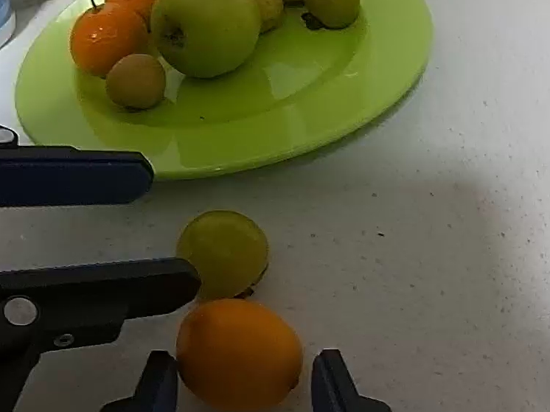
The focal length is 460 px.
[request] Tell me how far into the scene the orange fruit at pixel column 237, row 350 sits, measured from the camera. Roughly is fine. Reply in plain English.
[reply] I'd estimate 12 cm.
[request] Tell me the distance between the camera and the green plate at pixel column 307, row 87. Roughly is fine. Reply in plain English.
[reply] Roughly 19 cm from the viewpoint.
[request] width of the orange fruit at pixel column 237, row 350? Roughly is fine. Reply in plain English.
[reply] About 3 cm, judging by the image.
